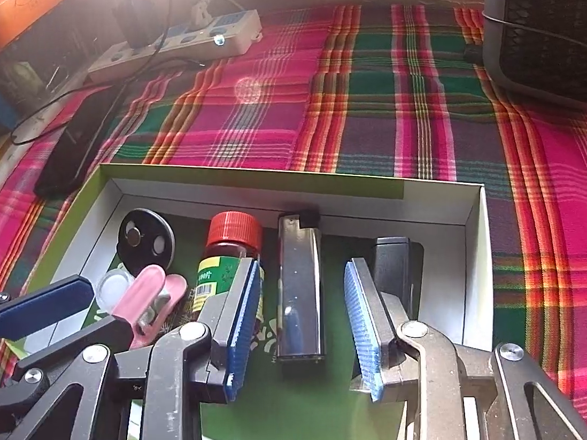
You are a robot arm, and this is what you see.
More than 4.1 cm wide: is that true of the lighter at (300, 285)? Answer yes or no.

no

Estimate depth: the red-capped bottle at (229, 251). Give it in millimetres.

~144 mm

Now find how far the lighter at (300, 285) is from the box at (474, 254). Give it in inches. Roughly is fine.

~3 in

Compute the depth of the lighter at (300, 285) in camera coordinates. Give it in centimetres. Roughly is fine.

~15 cm

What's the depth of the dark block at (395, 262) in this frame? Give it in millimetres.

~129 mm

